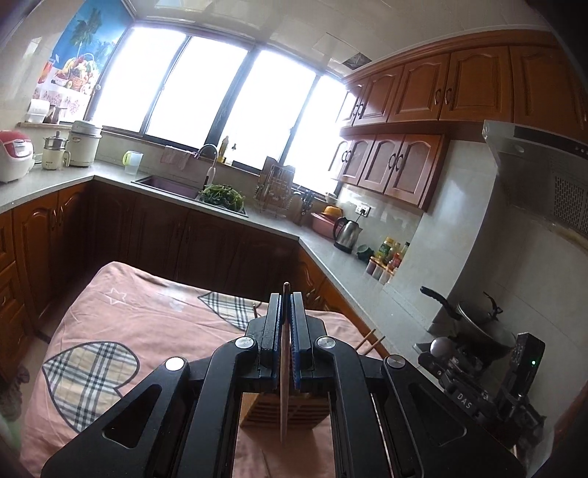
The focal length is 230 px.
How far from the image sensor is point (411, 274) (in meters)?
0.969

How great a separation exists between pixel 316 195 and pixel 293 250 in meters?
0.852

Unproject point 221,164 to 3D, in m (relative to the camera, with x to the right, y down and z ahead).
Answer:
(-0.500, -0.622, 1.716)

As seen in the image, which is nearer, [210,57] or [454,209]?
[454,209]

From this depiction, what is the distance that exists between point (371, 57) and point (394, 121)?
726 mm

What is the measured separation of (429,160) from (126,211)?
68.42 inches

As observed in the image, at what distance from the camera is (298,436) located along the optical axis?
0.291m

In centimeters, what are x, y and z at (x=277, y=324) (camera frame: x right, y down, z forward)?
(-0.2, 3.5, 9.2)

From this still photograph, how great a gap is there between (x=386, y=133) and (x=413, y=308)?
43.87 inches

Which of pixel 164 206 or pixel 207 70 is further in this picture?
pixel 207 70

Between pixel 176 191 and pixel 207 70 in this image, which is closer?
pixel 176 191

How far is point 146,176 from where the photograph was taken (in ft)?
4.683

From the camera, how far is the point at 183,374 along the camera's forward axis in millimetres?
61

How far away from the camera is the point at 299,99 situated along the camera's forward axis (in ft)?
6.164

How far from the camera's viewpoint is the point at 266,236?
1.435 metres

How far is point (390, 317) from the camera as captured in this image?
2.638 feet

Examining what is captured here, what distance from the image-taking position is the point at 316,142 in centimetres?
206.7

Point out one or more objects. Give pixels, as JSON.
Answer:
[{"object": "slatted wooden utensil holder", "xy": [290, 410]}, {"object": "thin chopstick", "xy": [284, 371]}]
